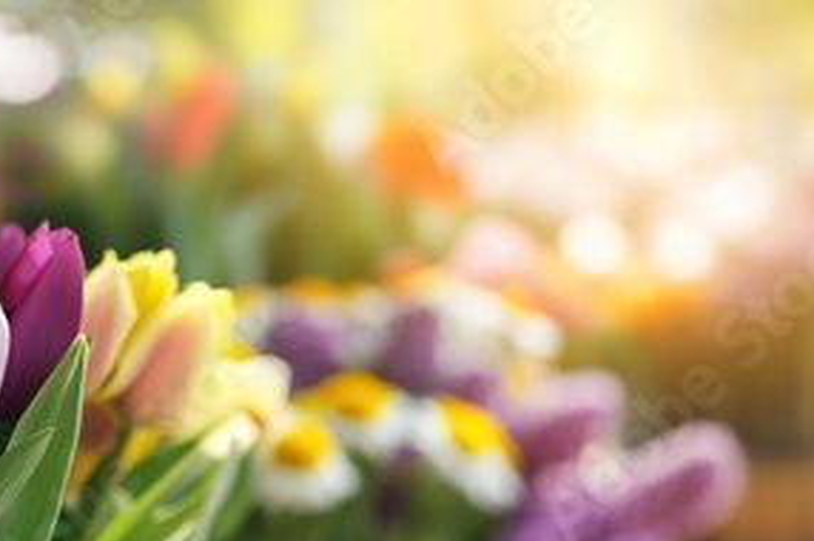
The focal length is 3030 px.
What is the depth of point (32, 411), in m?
0.924
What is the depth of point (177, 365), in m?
1.021
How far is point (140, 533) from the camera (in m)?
1.040
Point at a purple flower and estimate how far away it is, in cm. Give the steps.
Pixel: (35, 303)
Endpoints: (21, 414), (44, 223)
Apparent span = √((44 - 21)² + (414 - 223)²) = 192 px
True span ≈ 6.0 cm
Depth = focal length · true span / apparent span = 3030 · 6.0 / 192 = 94.7 cm
